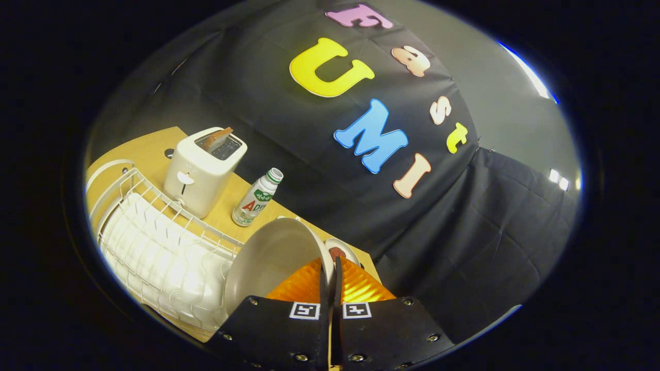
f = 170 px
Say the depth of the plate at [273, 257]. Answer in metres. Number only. 0.205
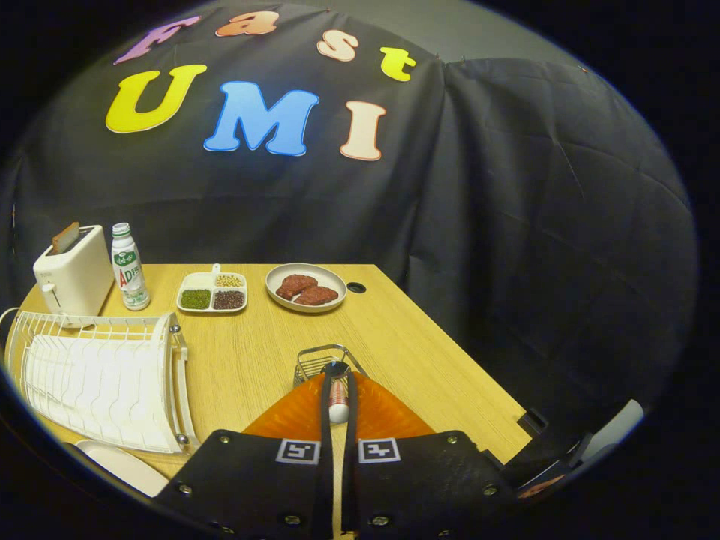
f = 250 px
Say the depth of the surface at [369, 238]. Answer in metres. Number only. 0.973
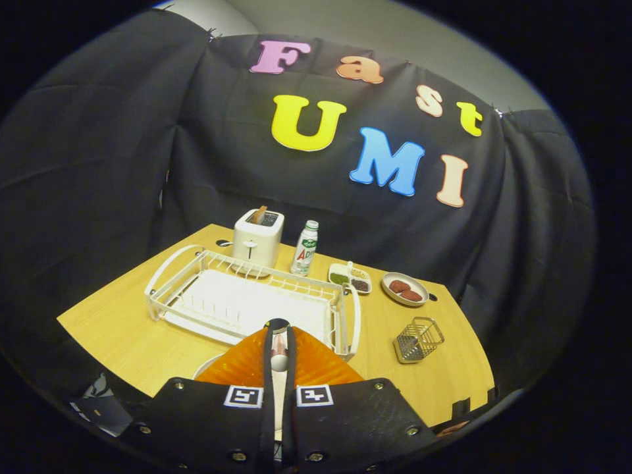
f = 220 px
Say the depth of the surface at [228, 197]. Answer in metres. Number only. 0.903
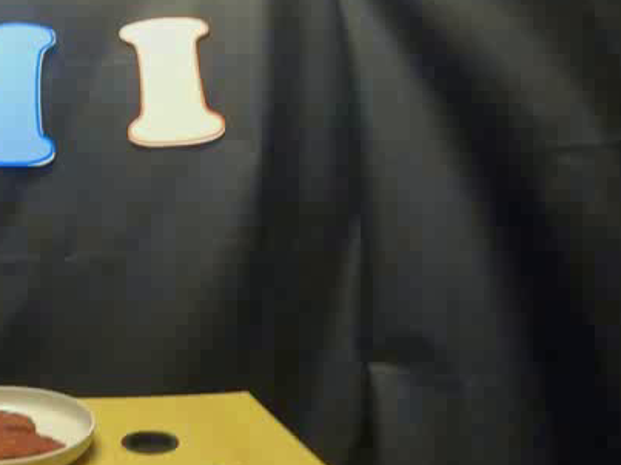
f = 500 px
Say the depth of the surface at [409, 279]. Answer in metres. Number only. 0.754
